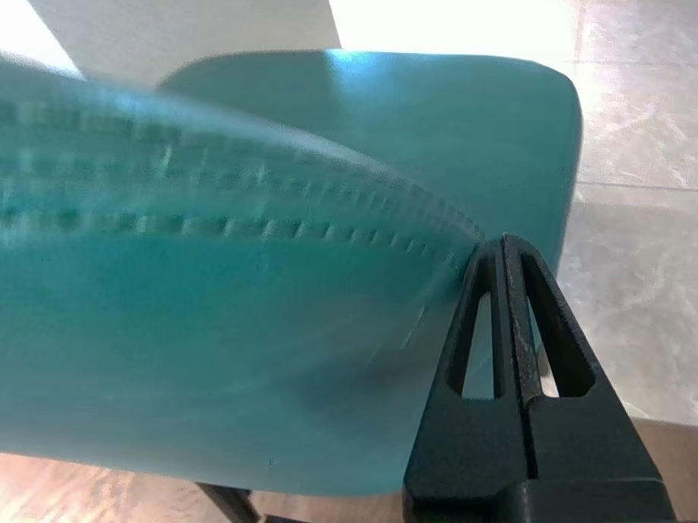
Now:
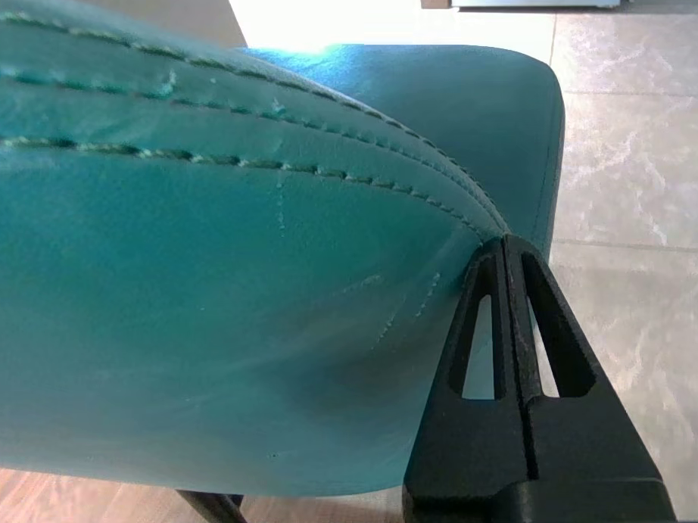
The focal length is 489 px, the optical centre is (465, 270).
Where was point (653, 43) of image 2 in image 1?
[675, 21]
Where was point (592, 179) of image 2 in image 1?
[618, 134]
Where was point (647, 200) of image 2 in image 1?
[669, 152]
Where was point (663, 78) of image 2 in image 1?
[684, 50]
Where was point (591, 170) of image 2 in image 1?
[618, 127]
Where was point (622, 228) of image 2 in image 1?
[646, 174]
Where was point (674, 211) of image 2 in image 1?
[693, 160]
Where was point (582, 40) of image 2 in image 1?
[608, 18]
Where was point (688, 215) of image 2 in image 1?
out of view
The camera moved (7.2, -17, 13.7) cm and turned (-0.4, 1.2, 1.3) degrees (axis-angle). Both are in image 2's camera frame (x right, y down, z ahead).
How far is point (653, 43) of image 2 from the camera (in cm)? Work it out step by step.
Match in image 1: (675, 21)
Lens distortion: small
Without the rotation = (675, 21) rotated by (0.4, -1.2, -1.3) degrees = (658, 14)
Parallax in y = 14 - 43 = -29 px
Pixels from centre = 14 - 270 = -256 px
Depth = (focal length × move down - pixels from centre × move ahead) / parallax = (489 × (-17) - (-256) × 13.7) / (-29) = (-8313 - (-3507.2)) / (-29) = -4805.8 / (-29) = 165.7 cm
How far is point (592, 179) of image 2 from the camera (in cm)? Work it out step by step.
Match in image 1: (618, 134)
Lens distortion: small
Without the rotation = (618, 134) rotated by (0.4, -1.2, -1.3) degrees = (604, 128)
Parallax in y = 128 - 179 = -51 px
Pixels from centre = 128 - 270 = -142 px
Depth = (focal length × move down - pixels from centre × move ahead) / parallax = (489 × (-17) - (-142) × 13.7) / (-51) = (-8313 - (-1945.4)) / (-51) = -6367.6 / (-51) = 124.9 cm
